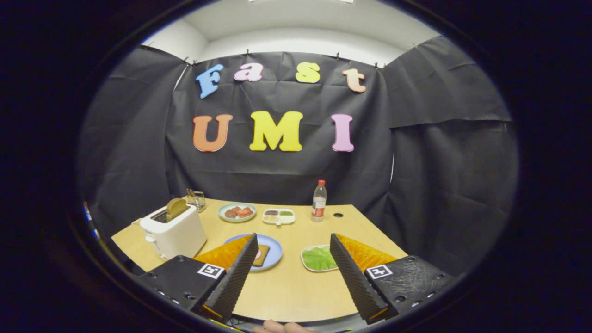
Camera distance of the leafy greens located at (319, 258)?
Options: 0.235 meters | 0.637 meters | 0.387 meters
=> 0.387 meters
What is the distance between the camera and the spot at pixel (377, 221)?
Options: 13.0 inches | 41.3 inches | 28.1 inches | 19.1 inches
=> 41.3 inches
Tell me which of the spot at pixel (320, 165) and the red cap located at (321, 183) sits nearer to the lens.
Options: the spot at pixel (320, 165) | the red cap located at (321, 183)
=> the red cap located at (321, 183)
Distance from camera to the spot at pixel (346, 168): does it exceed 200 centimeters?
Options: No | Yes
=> No
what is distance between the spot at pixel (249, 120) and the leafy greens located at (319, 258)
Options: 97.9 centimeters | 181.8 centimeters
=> 97.9 centimeters
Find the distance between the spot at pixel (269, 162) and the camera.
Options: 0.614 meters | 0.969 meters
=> 0.969 meters
